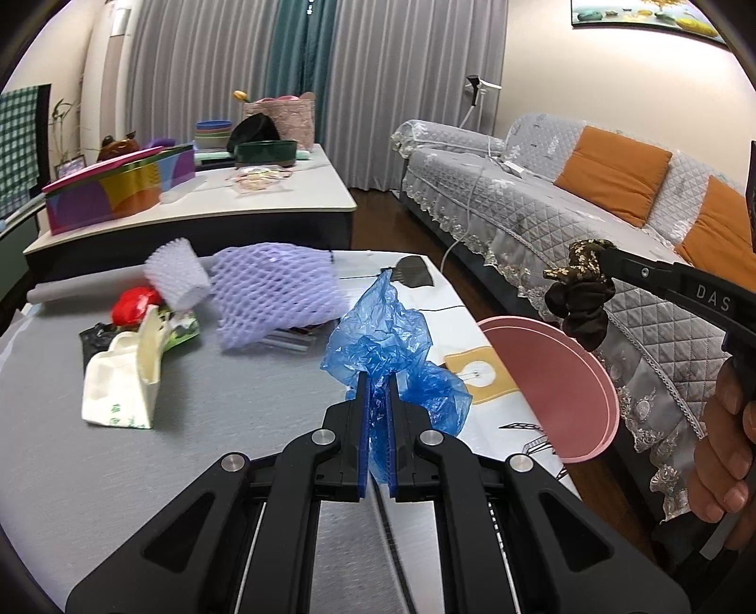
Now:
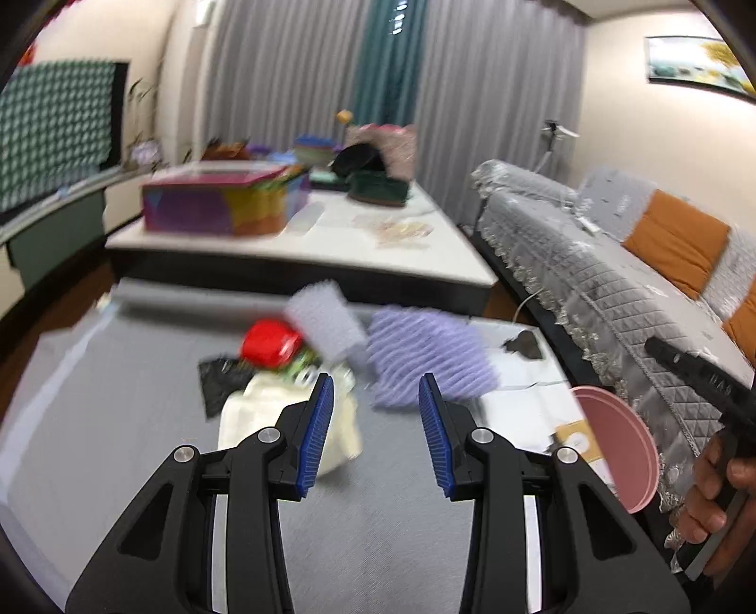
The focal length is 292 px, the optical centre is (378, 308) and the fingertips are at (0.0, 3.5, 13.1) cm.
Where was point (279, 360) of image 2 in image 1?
[136, 316]
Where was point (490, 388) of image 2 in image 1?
[333, 309]
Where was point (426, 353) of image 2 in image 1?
[264, 283]
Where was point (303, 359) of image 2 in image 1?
[162, 313]
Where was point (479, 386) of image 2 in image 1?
[321, 307]
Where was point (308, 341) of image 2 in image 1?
[161, 295]
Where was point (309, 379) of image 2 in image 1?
[162, 330]
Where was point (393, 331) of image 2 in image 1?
[232, 267]
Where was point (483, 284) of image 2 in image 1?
[340, 209]
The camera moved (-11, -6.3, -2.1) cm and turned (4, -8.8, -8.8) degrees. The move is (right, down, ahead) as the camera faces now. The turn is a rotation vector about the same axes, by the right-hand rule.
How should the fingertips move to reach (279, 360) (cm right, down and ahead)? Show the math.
Match in image 1: (136, 316)
Lens distortion: too large to triangulate
Estimated depth ≈ 27.9 cm
Right of the camera ≈ -9.9 cm
Down from the camera ≈ 5.3 cm
Offset = (right, down, depth) - fingertips = (-9.9, 5.3, 27.9) - (0.0, 3.5, 13.1) = (-9.9, 1.8, 14.8) cm
Between the fingers? no
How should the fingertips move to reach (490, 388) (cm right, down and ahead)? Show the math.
Match in image 1: (333, 309)
Lens distortion: too large to triangulate
Estimated depth ≈ 26.8 cm
Right of the camera ≈ 11.2 cm
Down from the camera ≈ 8.0 cm
Offset = (right, down, depth) - fingertips = (11.2, 8.0, 26.8) - (0.0, 3.5, 13.1) = (11.2, 4.5, 13.7) cm
Between the fingers? no
